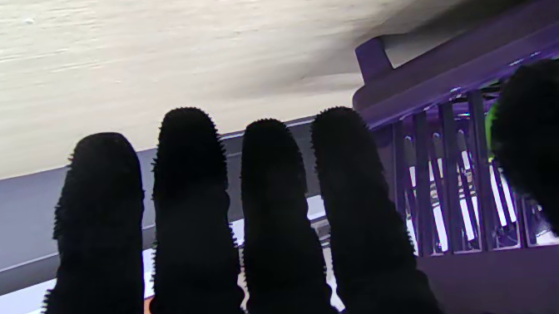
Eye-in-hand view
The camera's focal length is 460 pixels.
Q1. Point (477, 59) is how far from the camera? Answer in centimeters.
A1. 24.6 cm.

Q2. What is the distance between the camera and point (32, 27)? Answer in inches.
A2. 7.4 in.

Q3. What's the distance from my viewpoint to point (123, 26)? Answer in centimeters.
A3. 20.9 cm.

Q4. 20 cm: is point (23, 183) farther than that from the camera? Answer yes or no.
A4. Yes.

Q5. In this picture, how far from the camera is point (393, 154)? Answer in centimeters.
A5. 31.2 cm.

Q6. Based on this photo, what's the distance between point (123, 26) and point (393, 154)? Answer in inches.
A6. 7.5 in.

